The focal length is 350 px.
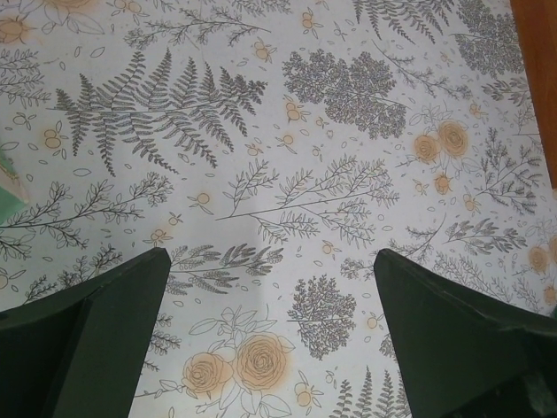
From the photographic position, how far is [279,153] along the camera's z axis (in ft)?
0.94

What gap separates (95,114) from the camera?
0.24m

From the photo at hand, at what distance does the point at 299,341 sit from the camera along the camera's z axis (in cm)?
26.0

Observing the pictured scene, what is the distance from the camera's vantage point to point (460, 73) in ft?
1.25

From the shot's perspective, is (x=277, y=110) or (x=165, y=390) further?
(x=277, y=110)

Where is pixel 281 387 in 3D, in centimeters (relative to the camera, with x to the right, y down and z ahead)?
(0.2, 13.1, 24.9)

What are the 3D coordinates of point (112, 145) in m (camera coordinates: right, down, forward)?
(-0.118, -0.045, 0.243)

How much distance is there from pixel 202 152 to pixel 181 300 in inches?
4.34

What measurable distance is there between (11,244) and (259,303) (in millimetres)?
165

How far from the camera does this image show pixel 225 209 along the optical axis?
10.28 inches

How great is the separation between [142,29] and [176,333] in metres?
0.23

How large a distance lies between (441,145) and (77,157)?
32.6 centimetres

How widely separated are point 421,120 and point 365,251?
153mm

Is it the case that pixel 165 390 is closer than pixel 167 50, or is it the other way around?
pixel 165 390

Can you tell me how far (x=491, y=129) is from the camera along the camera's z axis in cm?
38.0

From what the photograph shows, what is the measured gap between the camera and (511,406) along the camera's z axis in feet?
0.22

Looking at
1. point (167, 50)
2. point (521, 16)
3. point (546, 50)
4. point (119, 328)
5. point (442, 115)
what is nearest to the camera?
point (119, 328)

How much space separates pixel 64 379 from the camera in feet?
0.25

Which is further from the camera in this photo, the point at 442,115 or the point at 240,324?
the point at 442,115

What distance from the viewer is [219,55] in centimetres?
28.5

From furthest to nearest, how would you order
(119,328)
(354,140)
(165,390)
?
1. (354,140)
2. (165,390)
3. (119,328)

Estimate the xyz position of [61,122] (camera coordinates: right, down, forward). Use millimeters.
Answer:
(-149, -59, 235)

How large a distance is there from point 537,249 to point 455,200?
12.0cm
